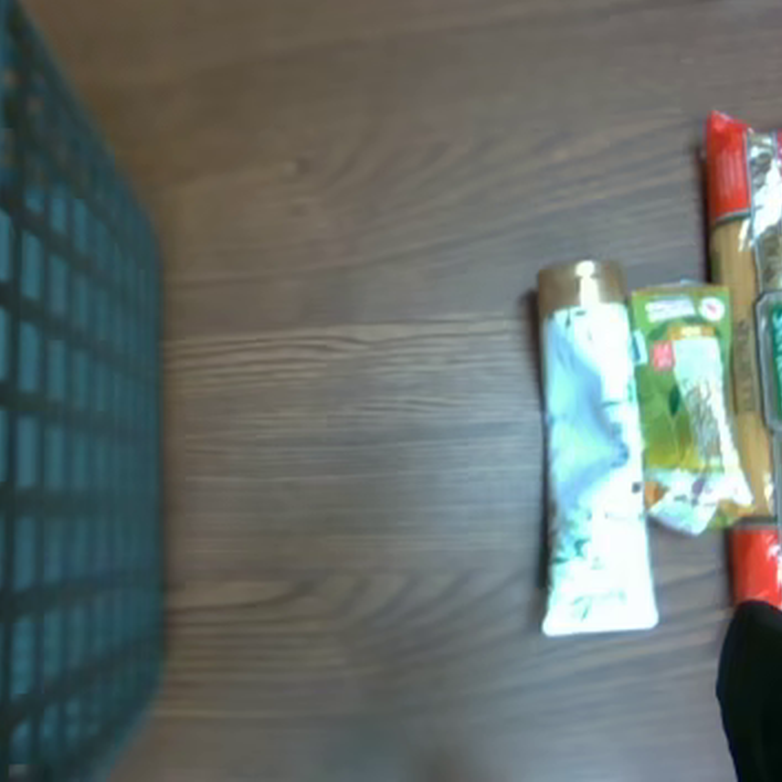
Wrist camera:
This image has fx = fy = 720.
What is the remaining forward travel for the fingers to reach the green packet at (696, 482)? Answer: It's 25.6cm.
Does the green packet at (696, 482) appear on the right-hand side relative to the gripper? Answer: Yes.
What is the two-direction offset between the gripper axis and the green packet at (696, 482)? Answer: It's 20.0cm right and 14.6cm down.
